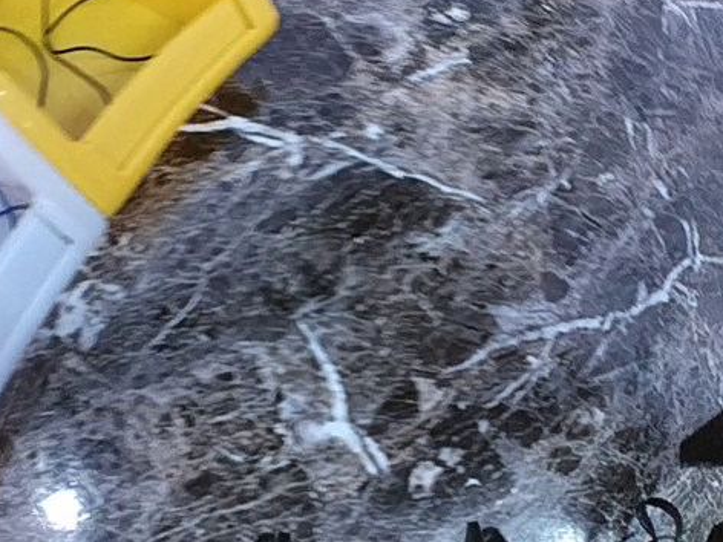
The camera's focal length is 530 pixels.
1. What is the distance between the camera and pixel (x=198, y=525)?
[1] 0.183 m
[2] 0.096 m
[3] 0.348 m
[1]
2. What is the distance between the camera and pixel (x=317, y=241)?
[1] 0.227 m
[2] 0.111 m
[1]
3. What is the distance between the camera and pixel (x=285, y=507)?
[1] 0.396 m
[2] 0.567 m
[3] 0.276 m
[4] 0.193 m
[4]
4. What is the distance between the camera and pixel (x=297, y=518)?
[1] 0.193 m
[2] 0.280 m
[1]
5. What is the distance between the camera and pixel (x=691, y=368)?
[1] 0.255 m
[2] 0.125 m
[1]
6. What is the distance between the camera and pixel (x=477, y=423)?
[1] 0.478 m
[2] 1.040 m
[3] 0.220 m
[3]
